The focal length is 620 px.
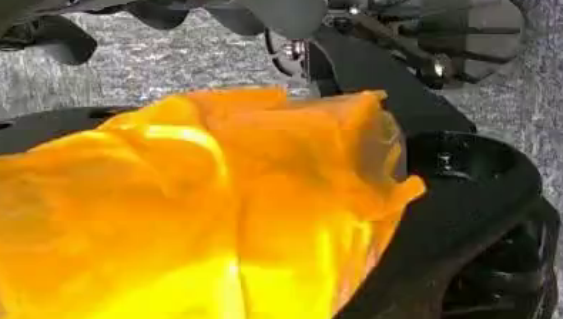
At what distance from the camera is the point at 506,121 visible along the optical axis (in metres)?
0.591

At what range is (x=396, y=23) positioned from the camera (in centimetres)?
57.1

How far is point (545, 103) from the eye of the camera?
572mm

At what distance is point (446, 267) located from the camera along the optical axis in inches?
7.42

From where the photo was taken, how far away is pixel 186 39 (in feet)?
2.217

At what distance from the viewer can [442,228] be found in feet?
0.650

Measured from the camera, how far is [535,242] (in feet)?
0.724

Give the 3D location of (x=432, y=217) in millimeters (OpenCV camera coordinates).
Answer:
(46, 18, 202)

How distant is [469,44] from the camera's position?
0.560 m

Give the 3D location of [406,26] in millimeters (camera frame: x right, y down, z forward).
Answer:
(106, -116, 570)

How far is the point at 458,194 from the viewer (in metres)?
0.215
